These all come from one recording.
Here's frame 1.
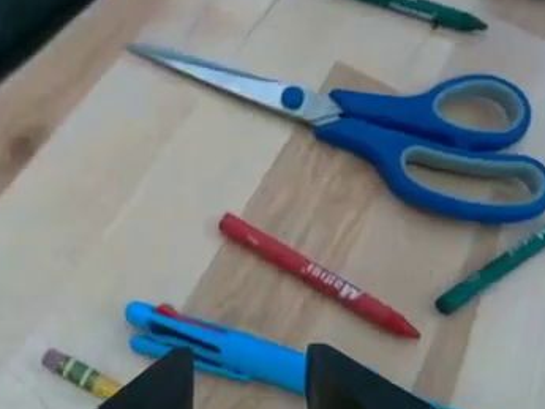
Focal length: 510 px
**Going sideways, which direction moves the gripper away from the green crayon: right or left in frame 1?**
left

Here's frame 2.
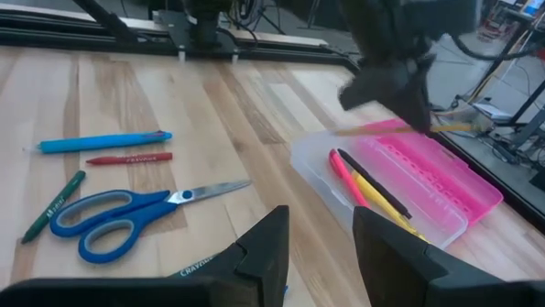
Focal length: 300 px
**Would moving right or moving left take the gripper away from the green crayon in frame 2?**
right

